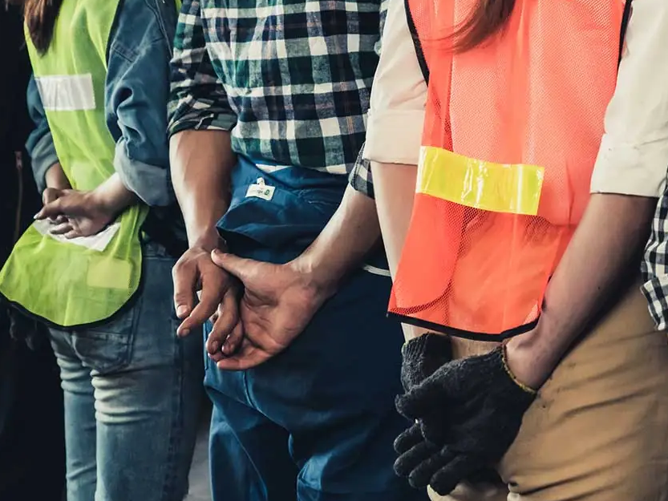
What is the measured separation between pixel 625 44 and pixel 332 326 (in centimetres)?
66

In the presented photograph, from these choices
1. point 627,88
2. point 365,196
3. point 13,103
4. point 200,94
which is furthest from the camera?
point 13,103

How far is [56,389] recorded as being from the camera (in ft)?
9.34

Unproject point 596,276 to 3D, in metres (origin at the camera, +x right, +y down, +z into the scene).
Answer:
(0.31, 0.03, 1.51)

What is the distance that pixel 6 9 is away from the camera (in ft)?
8.44

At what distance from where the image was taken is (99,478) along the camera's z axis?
2.44 metres

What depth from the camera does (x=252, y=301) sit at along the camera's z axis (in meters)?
1.96

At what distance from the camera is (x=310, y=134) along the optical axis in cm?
193

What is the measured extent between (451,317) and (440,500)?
28 cm

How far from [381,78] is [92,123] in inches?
32.0

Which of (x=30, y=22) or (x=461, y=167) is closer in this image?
(x=461, y=167)

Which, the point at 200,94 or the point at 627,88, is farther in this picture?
the point at 200,94

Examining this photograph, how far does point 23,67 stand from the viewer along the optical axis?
263cm

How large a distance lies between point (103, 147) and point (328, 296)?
0.69 metres

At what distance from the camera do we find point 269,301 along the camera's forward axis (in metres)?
1.94

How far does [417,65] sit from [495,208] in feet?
0.85

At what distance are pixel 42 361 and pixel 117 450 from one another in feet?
1.55

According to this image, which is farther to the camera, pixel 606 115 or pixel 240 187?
pixel 240 187

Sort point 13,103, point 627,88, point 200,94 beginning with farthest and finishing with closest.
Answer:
point 13,103, point 200,94, point 627,88

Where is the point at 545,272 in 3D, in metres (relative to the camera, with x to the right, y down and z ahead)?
(0.26, 0.03, 1.58)

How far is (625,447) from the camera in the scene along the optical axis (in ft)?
5.14

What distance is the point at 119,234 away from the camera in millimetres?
2397

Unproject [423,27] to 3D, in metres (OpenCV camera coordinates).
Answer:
(0.12, -0.29, 1.70)
